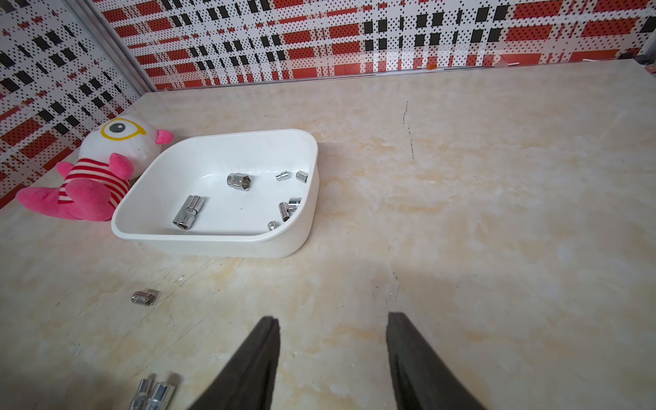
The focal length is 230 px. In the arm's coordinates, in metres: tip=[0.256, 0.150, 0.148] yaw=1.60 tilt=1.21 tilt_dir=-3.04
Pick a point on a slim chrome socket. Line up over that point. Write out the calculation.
Slim chrome socket: at (185, 217)
Where the gripper would land: (360, 381)
Offset right in the picture ≈ -0.234 m
Offset up in the picture ≈ 0.179 m
Picture right, in the arm's axes = (cos(yaw), sin(yaw)) = (cos(1.60), sin(1.60)) = (-0.029, 1.000)
Picture up, in the arm's axes = (-sin(yaw), cos(yaw)) = (-1.000, -0.029)
Move = offset right * picture right + offset up * picture up = -0.234 * (-0.029, 1.000) + 0.179 * (-1.000, -0.029) = (-0.172, -0.239) m
New position = tip + move = (0.256, 0.150) + (-0.172, -0.239) = (0.084, -0.089) m
Length of the move = sqrt((-0.172)^2 + (-0.239)^2) = 0.294 m
Lined up to begin with (within 0.02 m)? 0.294 >= 0.02, so no
